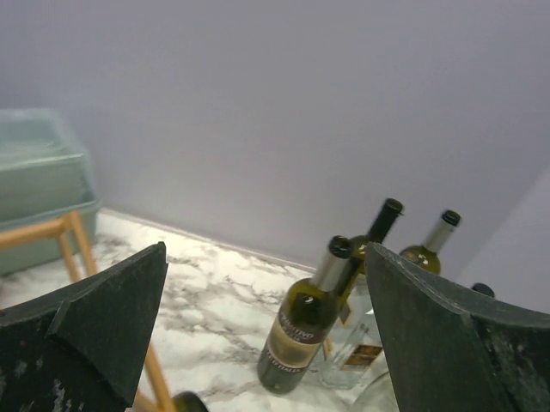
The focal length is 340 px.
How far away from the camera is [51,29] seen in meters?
0.566

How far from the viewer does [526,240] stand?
23.60 inches

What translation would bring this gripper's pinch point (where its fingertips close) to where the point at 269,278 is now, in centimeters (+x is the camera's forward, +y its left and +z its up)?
(56.4, 1.2, -12.9)

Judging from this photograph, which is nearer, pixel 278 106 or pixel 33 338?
pixel 33 338

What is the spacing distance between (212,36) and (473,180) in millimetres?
531

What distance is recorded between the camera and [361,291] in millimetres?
476

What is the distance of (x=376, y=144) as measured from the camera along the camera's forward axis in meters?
0.611

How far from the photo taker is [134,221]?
0.746 meters

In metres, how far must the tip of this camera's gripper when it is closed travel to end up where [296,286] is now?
0.298

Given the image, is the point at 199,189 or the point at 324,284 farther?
the point at 199,189

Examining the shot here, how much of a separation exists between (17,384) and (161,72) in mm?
606

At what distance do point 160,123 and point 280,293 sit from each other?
1.341 ft

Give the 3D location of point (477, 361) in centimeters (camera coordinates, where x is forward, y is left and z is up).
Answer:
(6.4, -3.8, -2.9)

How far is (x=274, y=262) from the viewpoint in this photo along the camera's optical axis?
75.7cm

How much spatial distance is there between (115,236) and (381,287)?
26.86 inches

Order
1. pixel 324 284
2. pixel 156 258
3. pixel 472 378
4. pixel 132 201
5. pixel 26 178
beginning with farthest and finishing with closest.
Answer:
pixel 132 201 → pixel 26 178 → pixel 324 284 → pixel 156 258 → pixel 472 378

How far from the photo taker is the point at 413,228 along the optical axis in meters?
0.700

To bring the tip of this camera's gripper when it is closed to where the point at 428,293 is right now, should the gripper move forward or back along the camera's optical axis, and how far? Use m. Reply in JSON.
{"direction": "back", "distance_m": 0.061}

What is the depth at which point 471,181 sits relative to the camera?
0.627 meters

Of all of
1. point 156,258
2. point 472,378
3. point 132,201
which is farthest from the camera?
point 132,201

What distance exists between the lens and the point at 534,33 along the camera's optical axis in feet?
1.599

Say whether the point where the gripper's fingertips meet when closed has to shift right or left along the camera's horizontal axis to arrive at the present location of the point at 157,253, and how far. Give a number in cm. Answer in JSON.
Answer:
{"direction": "left", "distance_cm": 4.4}

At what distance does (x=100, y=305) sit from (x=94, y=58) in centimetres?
63.1

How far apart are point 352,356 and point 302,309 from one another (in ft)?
0.463

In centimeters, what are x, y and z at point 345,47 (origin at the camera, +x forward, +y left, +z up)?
(53.0, -10.7, 25.5)

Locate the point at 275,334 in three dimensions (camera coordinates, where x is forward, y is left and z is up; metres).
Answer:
(0.462, 0.003, -0.173)

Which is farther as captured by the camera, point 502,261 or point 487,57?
point 502,261
